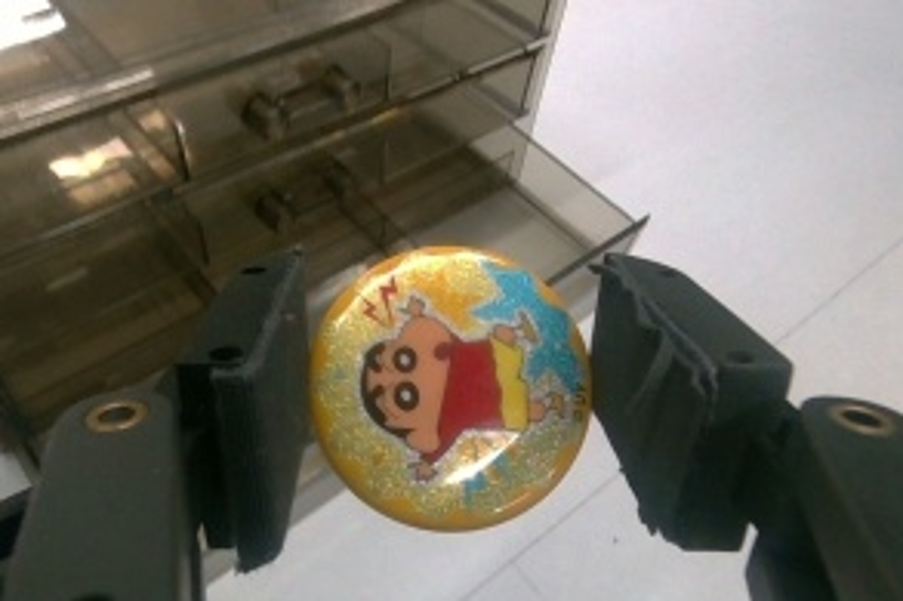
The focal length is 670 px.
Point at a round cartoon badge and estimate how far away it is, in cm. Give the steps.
Position in the image: (448, 355)
Edge pixels: (451, 248), (451, 528)
Apparent size = 528 - 248 = 280 px
Real size: about 4.5 cm
Depth = focal length * real size / apparent size = 670 * 4.5 / 280 = 10.8 cm
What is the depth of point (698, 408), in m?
0.081
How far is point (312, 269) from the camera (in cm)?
25.5
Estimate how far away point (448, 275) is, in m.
0.107
